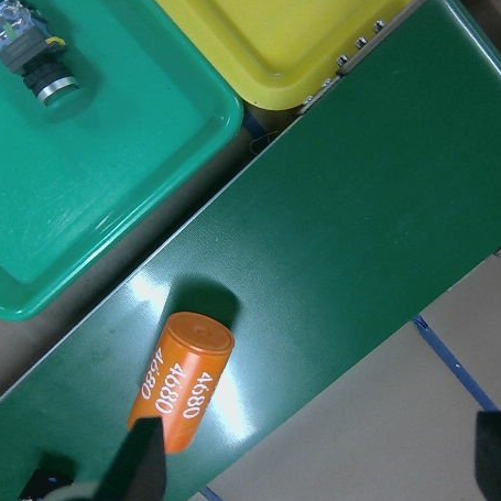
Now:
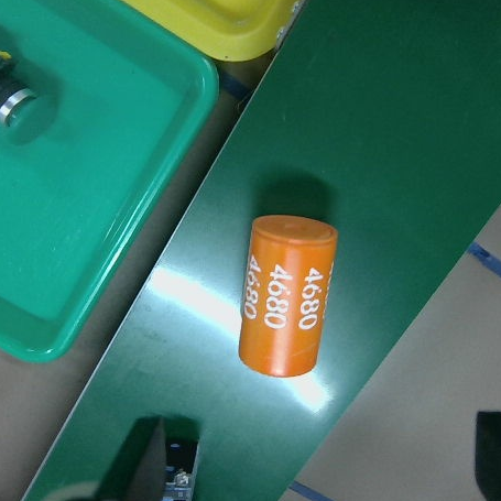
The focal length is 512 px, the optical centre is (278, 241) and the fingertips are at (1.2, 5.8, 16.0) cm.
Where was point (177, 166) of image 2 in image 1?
[185, 182]
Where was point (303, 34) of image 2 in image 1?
[324, 114]
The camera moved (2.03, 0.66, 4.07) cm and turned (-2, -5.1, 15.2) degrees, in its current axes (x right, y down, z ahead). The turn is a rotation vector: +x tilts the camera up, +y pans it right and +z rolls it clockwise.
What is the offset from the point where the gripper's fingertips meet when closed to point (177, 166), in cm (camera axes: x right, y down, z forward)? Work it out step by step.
Same point in image 1: (185, 182)
Lens distortion: small
With the camera's turn undone = (185, 182) rotated by (2, 5.1, -15.2) degrees = (216, 185)
Disparity in x = 216 - 177 = 39 px
Pixels from centre = 216 - 278 = -62 px
Depth = (focal length × move right - pixels from centre × move ahead) / disparity = (512 × 2.03 - (-62) × 4.07) / 39 = (1039.36 - (-252.34)) / 39 = 1291.7 / 39 = 33.1 cm
Right of the camera = (x - centre x) × depth / focal length = (177 - 278) × 33.1 / 512 = -6.5 cm
Down from the camera = (y - centre y) × depth / focal length = (166 - 241) × 33.1 / 512 = -4.8 cm
From the fingertips = (right, down, depth) - fingertips = (-6.5, -4.8, 33.1) - (1.2, 5.8, 16.0) = (-7.7, -10.6, 17.1) cm
If I closed now, would that point be between the fingertips? no
